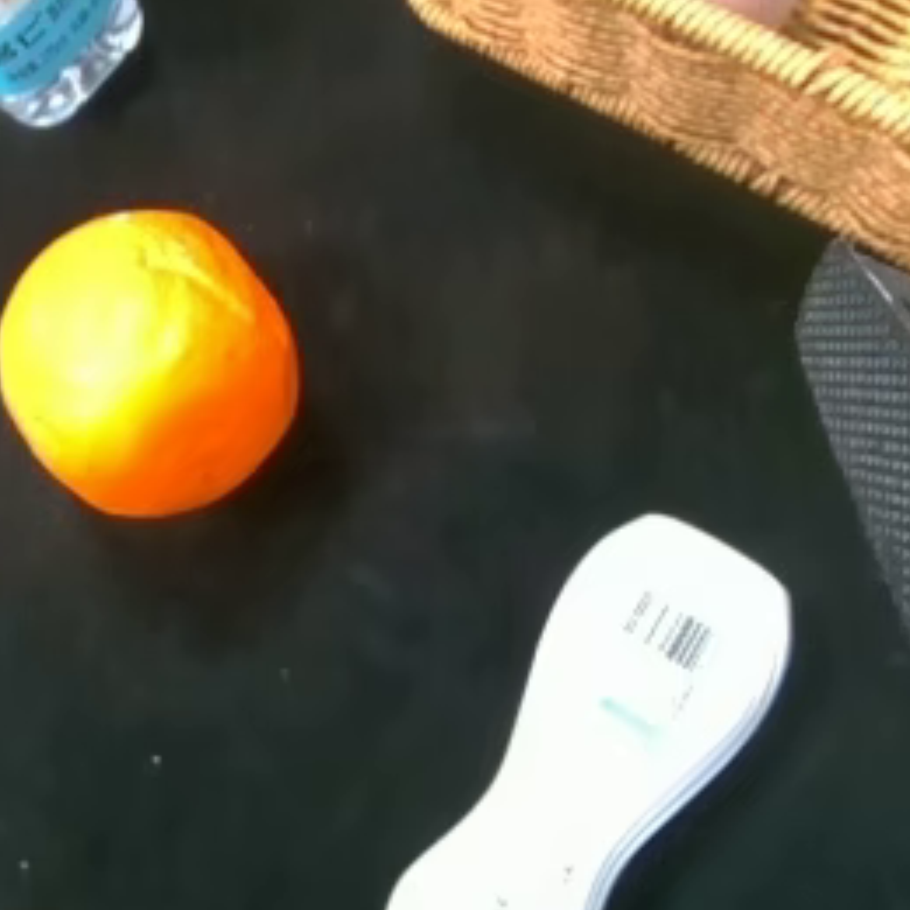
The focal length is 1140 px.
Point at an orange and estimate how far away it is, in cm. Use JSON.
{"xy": [145, 362], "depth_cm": 25.6}
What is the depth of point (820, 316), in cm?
11.7
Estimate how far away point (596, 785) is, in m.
0.235
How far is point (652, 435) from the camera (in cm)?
28.9
